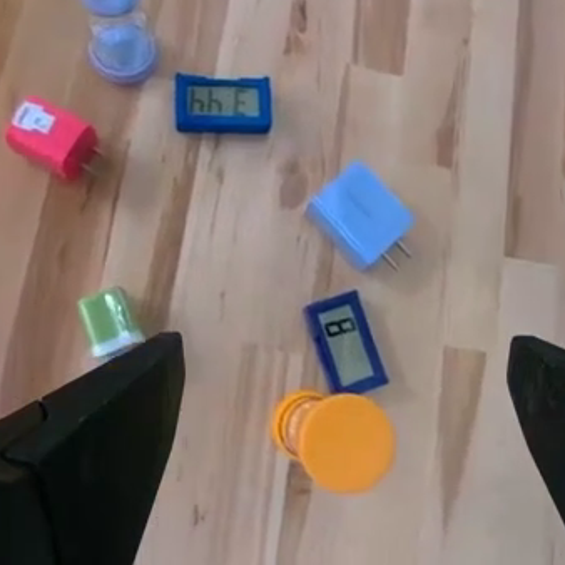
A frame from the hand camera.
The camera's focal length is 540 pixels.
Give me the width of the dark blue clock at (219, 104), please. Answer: 1.4 inches
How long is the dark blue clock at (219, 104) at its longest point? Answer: 2.5 inches
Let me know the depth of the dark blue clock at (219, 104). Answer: 13.9 inches
